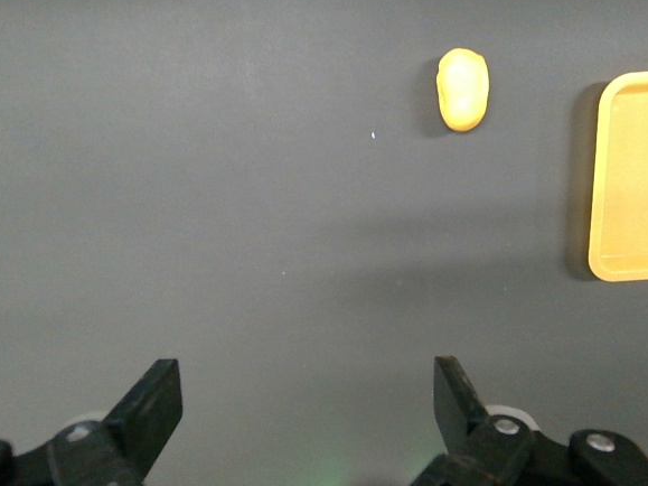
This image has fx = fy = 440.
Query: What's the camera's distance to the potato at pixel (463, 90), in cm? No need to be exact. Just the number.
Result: 50
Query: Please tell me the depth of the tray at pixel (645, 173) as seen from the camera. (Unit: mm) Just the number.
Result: 547
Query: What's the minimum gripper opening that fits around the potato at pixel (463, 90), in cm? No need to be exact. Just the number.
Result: 6
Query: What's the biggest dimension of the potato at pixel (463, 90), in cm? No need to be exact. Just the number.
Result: 9
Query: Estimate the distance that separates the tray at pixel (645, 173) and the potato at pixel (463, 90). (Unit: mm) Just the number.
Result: 267
